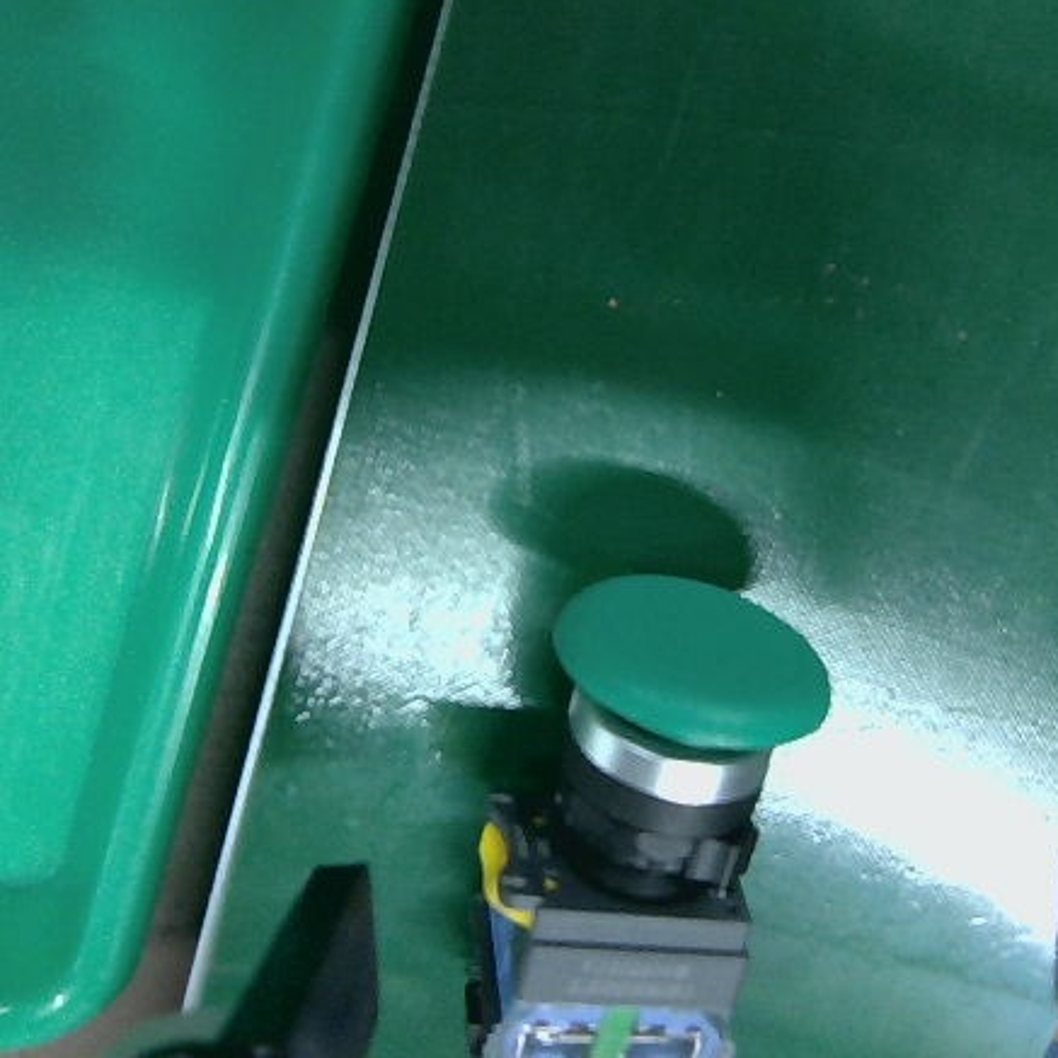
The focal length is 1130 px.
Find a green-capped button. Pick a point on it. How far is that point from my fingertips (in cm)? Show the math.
Where the fingertips would meet: pixel (707, 882), depth ~ 16.0 cm
Green-capped button: pixel (681, 657), depth ~ 15.3 cm
Forward = object depth - fingertip depth = 15.3 - 16.0 = -0.7 cm
Right of the fingertips ~ -0.4 cm
Down from the fingertips ~ -3.3 cm
Distance = sqrt(forward**2 + right**2 + down**2) = sqrt((-0.7)**2 + (-0.4)**2 + (-3.3)**2) = 3.4 cm
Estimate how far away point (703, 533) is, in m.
0.17
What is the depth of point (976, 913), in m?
0.19
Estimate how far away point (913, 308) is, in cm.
16.1
